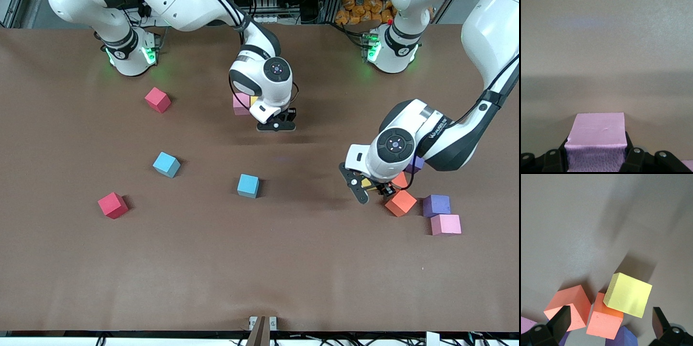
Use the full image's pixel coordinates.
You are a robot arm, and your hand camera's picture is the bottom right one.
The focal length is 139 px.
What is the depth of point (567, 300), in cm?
26.0
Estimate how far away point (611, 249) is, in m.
0.274
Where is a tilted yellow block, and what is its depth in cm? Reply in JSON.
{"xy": [628, 295], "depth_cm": 23.5}
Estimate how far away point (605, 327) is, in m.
0.273
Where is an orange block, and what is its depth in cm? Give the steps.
Location: (605, 321)
Edges: (592, 312), (622, 321)
Size in the image = √((622 - 592)² + (321 - 312)²) = 31 px
Real size ≈ 6.0 cm
Distance = focal length · real size / size in the image = 139 · 6.0 / 31 = 26.9 cm
